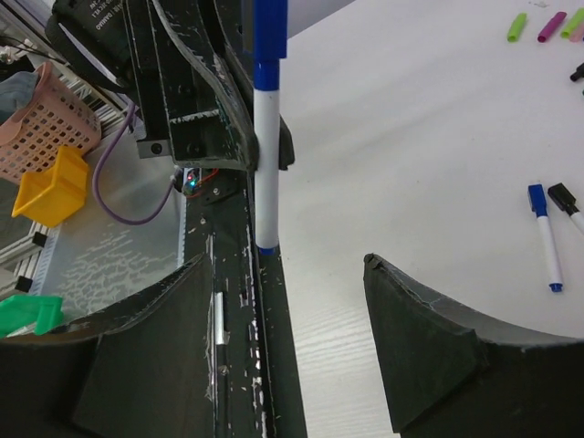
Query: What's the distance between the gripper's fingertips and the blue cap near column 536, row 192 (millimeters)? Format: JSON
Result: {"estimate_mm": 312}
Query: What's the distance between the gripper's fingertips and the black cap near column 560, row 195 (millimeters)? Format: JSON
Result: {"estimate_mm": 317}
